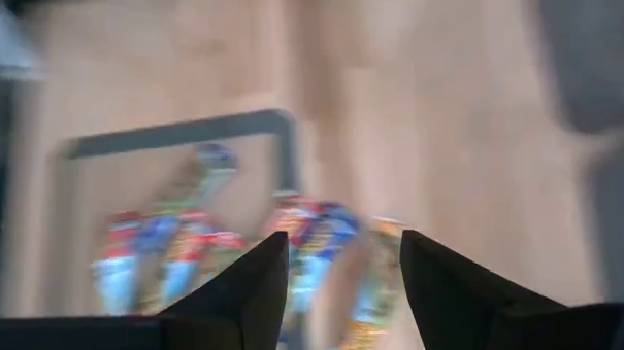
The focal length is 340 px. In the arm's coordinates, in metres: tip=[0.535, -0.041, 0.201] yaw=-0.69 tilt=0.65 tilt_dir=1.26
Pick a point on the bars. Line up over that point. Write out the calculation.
Bars: pixel (307, 242)
Going straight down, the gripper lands at: (383, 258)
Offset right in the image ~ -0.066 m
Offset up in the image ~ 0.014 m
Image right, in the arm's axes = (cos(yaw), sin(yaw)) = (cos(-0.69), sin(-0.69)) = (0.771, -0.637)
Image up, in the arm's axes = (-sin(yaw), cos(yaw)) = (0.637, 0.771)
Move = offset right * image right + offset up * image up = -0.066 * (0.771, -0.637) + 0.014 * (0.637, 0.771) = (-0.042, 0.053) m
New position = tip + move = (0.535, -0.041) + (-0.042, 0.053) = (0.493, 0.012) m
Length of the move = sqrt((-0.042)**2 + 0.053**2) = 0.068 m
Lined up before the move (within 0.02 m)? 0.068 >= 0.02, so no
